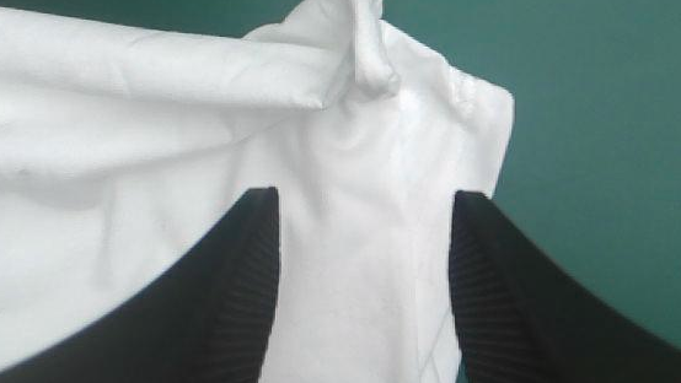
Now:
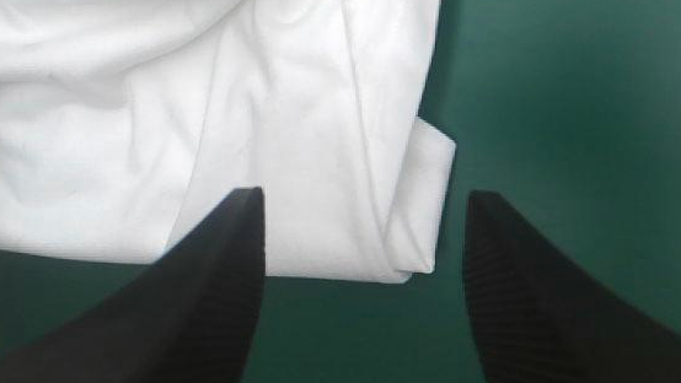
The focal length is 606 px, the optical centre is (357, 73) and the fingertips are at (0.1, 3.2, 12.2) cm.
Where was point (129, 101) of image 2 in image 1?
[105, 203]
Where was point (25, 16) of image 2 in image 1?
out of view
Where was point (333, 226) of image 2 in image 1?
[368, 371]
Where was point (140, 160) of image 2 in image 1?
[112, 274]
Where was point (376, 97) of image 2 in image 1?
[428, 238]
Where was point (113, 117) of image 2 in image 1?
[77, 220]
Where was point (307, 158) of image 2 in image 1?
[350, 297]
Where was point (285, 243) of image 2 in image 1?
out of view
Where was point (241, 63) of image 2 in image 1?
[276, 182]
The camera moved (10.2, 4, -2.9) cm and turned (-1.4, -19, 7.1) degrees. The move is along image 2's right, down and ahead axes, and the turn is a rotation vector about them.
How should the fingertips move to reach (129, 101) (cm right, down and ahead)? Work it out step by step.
Same point in image 1: (105, 203)
Lens distortion: small
Corrected for the turn = (105, 203) rotated by (1.4, 19, -7.1) degrees = (335, 195)
Shift in x = 335 - 129 = 206 px
Pixels from centre = 335 - 357 = -22 px
Depth = (focal length × move right - pixels from centre × move ahead) / shift = (606 × 10.2 - (-22) × (-2.9)) / 206 = (6181.2 - 63.8) / 206 = 6117.4 / 206 = 29.7 cm
Right of the camera = (x - centre x) × depth / focal length = (129 - 357) × 29.7 / 606 = -11.2 cm
Down from the camera = (y - centre y) × depth / focal length = (101 - 73) × 29.7 / 606 = 1.4 cm
Offset = (right, down, depth) - fingertips = (-11.2, 1.4, 29.7) - (0.1, 3.2, 12.2) = (-11.3, -1.8, 17.5) cm
Would the fingertips close on that exact spot? no
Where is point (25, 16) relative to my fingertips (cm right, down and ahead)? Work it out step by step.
Same point in image 1: out of view, so can't triangulate
Depth by eye ≈ 30.0 cm
Right of the camera = (x - centre x) × depth / focal length = (25 - 357) × 30.0 / 606 = -16.4 cm
Down from the camera = (y - centre y) × depth / focal length = (16 - 73) × 30.0 / 606 = -2.8 cm
Offset = (right, down, depth) - fingertips = (-16.4, -2.8, 30.0) - (0.1, 3.2, 12.2) = (-16.5, -6.0, 17.8) cm
Would the fingertips close on that exact spot? no
